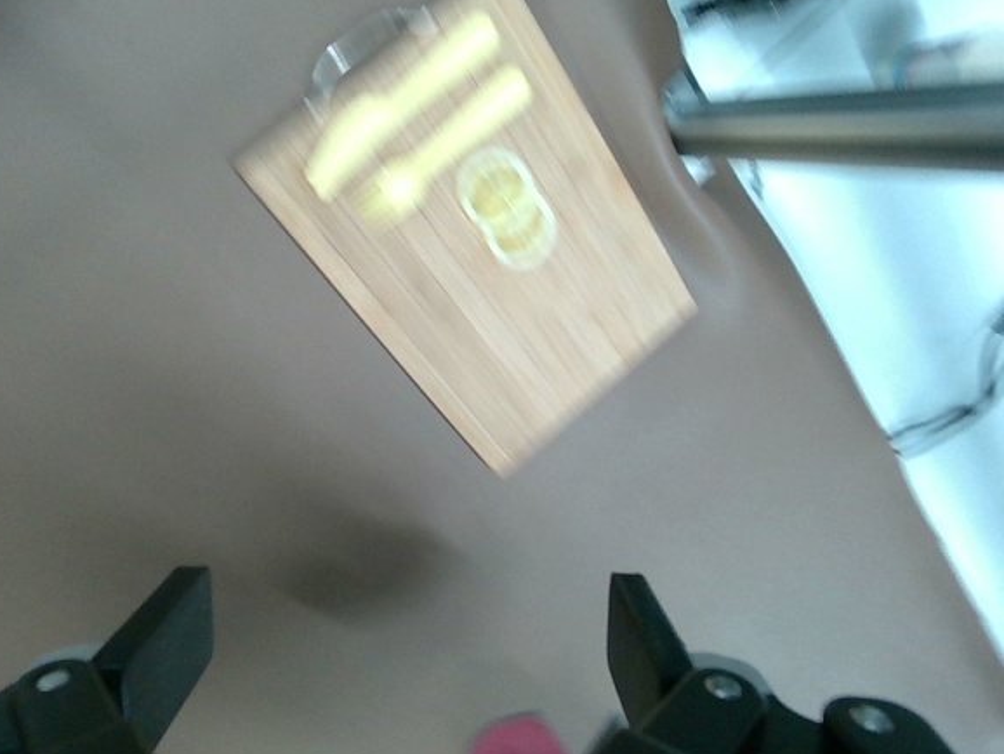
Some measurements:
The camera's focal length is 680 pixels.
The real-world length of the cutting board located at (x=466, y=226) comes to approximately 13 in.
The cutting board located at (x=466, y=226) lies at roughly 21 in from the camera.
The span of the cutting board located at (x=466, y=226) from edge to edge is 10 in.
